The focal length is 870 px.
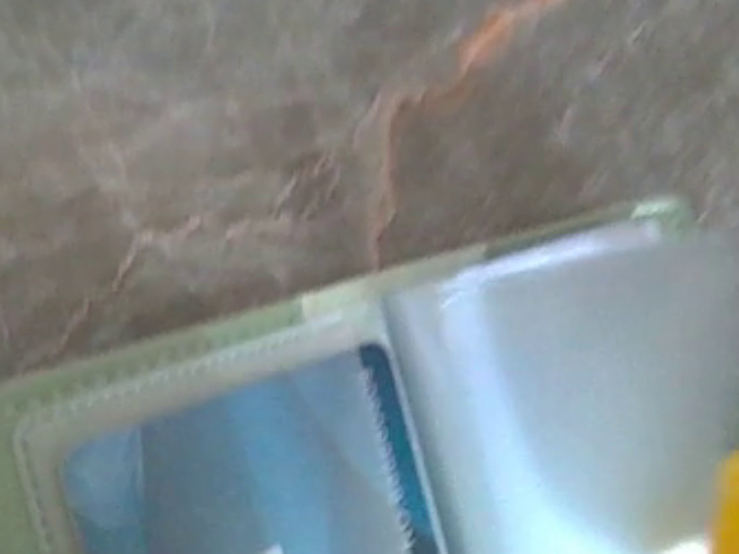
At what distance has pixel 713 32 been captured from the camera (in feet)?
0.756

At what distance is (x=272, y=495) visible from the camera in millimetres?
120

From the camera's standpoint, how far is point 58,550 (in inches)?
3.95

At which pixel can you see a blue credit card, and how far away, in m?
(252, 504), 0.118 m

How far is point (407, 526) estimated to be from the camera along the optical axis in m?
0.136

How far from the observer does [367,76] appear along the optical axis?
15.0 centimetres

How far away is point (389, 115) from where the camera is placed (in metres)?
0.151

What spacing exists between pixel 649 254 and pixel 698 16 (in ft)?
0.235

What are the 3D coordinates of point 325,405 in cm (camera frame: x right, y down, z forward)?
(-0.7, 1.9, 12.9)

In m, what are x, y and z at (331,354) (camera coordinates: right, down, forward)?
(-0.006, 0.012, 0.132)

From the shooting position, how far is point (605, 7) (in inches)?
7.89

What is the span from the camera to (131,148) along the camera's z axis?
0.118m

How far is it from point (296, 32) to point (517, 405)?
2.97 inches

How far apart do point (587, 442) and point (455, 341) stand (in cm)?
3.9

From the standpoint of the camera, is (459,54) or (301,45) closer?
(301,45)

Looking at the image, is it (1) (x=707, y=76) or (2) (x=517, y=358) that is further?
(1) (x=707, y=76)

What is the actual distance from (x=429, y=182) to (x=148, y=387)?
0.216 ft

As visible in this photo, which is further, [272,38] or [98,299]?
[272,38]
